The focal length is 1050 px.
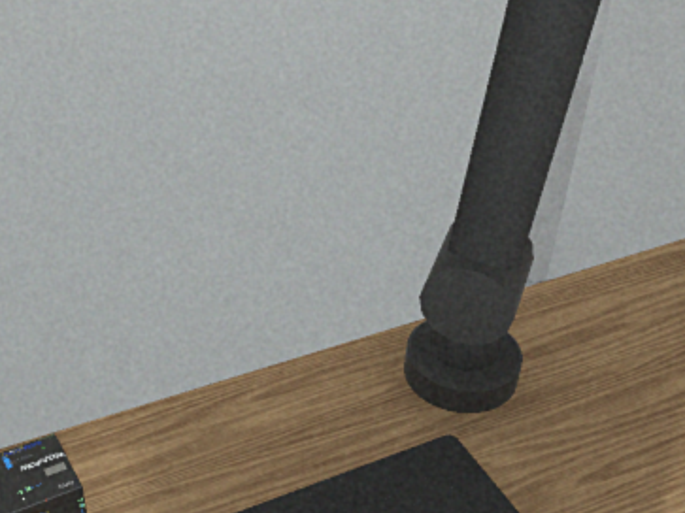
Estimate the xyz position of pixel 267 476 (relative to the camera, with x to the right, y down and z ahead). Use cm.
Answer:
(-6.4, 18.5, 87.3)

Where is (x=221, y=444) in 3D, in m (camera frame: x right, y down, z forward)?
(-0.105, 0.163, 0.899)

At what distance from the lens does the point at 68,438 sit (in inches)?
35.12

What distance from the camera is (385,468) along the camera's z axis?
873 millimetres

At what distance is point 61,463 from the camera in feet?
2.563

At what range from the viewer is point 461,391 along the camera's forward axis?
0.925 metres

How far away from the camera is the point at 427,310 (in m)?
0.895

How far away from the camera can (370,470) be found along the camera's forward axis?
0.871 meters

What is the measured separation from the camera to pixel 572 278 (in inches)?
43.73

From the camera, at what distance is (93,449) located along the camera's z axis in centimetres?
88.4

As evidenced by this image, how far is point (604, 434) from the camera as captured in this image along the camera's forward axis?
937mm
